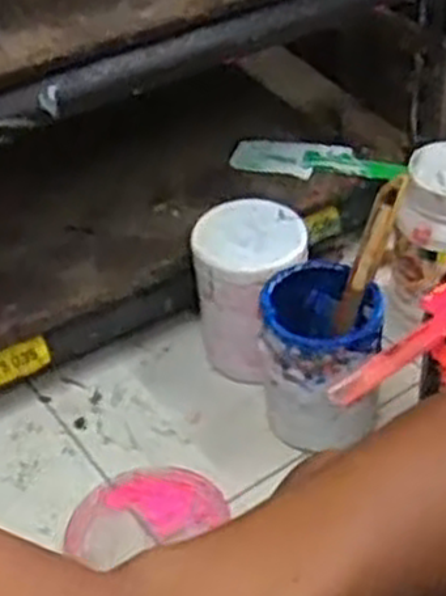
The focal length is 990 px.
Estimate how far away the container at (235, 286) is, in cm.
90.6
